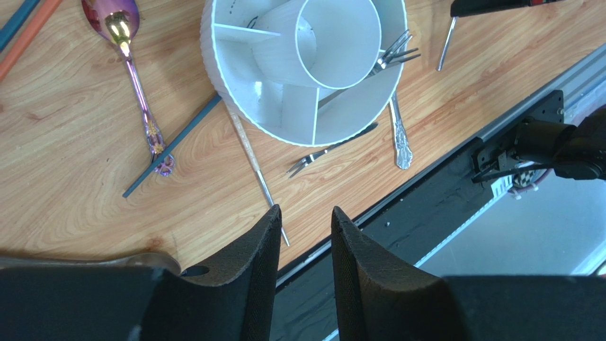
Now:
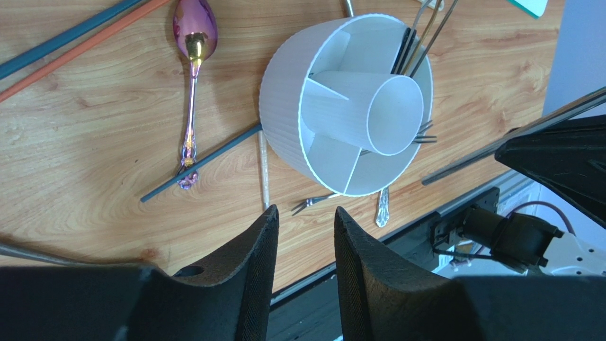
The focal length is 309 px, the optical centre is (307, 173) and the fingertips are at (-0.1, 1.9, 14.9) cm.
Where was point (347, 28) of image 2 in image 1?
out of view
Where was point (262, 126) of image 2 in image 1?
[219, 94]
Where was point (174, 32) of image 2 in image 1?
[92, 19]
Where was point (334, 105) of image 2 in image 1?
[274, 47]
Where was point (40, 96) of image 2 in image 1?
out of view
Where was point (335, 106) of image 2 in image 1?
[276, 47]
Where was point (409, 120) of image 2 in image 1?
[368, 35]
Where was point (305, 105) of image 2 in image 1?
[256, 57]
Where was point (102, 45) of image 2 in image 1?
[26, 55]
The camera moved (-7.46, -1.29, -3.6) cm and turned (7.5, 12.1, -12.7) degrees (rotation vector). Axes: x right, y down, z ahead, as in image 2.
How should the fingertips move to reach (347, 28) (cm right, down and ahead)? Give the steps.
Match in image 1: out of view, so can't triangulate
Estimated depth: about 26.6 cm
Right of the camera = (x - centre x) * depth / focal length = (347 - 307) * 26.6 / 309 = 3.4 cm
Down from the camera = (y - centre y) * depth / focal length = (28 - 173) * 26.6 / 309 = -12.5 cm
From the fingertips = (right, down, depth) - fingertips = (3.4, -12.5, 26.6) - (-0.1, 1.9, 14.9) = (3.5, -14.4, 11.7) cm
Between the fingers? no
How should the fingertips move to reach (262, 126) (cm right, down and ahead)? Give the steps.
Match in image 1: (219, 94)
Lens distortion: small
With the camera's turn undone = (219, 94) rotated by (-7.5, -12.1, 12.7) degrees = (164, 106)
Disparity in x = 164 - 262 = -98 px
Pixels from centre = 164 - 307 = -143 px
Depth = (focal length * move right - pixels from centre * move ahead) / disparity = (309 * (-7.46) - (-143) * (-3.6)) / (-98) = (-2305.14 - 514.8) / (-98) = -2819.94 / (-98) = 28.8 cm
Right of the camera = (x - centre x) * depth / focal length = (262 - 307) * 28.8 / 309 = -4.2 cm
Down from the camera = (y - centre y) * depth / focal length = (126 - 173) * 28.8 / 309 = -4.4 cm
From the fingertips = (right, down, depth) - fingertips = (-4.2, -4.4, 28.8) - (-0.1, 1.9, 14.9) = (-4.1, -6.3, 13.9) cm
Between the fingers? no
